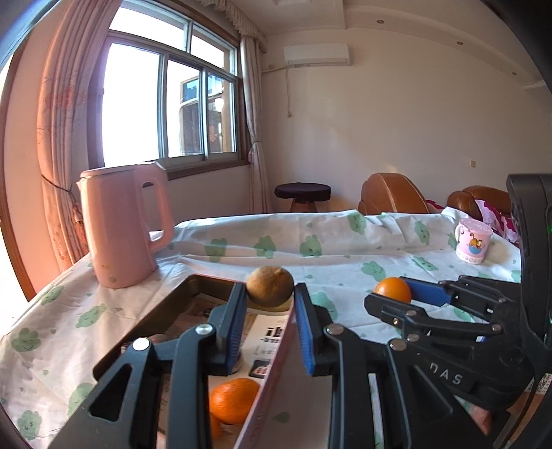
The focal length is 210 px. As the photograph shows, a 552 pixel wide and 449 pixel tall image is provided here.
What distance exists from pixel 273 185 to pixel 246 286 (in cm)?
257.0

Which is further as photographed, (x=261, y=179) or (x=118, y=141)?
(x=261, y=179)

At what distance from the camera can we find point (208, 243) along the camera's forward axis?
0.412 metres

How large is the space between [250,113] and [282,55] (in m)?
1.012

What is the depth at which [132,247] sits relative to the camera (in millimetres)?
318

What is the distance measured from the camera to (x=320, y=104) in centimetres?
209.6

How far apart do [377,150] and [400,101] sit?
727 millimetres

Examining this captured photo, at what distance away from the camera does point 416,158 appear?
6.322ft

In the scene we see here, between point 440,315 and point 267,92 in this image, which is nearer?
point 440,315

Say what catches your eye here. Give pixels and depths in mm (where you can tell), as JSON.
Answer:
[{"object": "brownish round fruit", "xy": [270, 286], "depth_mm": 110}, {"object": "pink kettle", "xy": [124, 225], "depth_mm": 301}, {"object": "pink mug", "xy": [472, 240]}]

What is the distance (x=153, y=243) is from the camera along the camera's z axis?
0.358m

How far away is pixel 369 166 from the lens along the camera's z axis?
2.179 metres

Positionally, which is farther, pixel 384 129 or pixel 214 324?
pixel 384 129

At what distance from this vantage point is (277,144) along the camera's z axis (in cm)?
241.7

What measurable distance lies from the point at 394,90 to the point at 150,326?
286.3 centimetres

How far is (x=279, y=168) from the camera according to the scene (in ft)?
8.244

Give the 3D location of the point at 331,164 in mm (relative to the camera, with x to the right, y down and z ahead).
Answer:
(719, -851, 2320)

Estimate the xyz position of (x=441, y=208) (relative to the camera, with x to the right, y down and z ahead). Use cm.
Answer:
(137.4, -22.7, 126.9)
